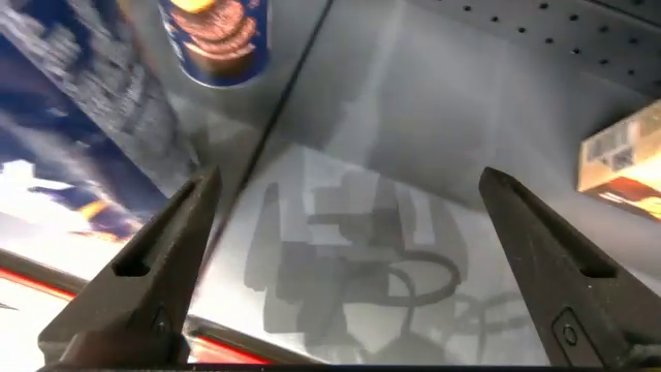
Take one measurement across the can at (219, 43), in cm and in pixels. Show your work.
Physical size ≈ 6.3 cm
Endpoints: (171, 43), (269, 43)
Apparent size = 269 - 171 = 98 px
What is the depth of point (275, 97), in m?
0.26
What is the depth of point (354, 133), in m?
0.25
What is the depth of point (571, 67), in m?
0.28
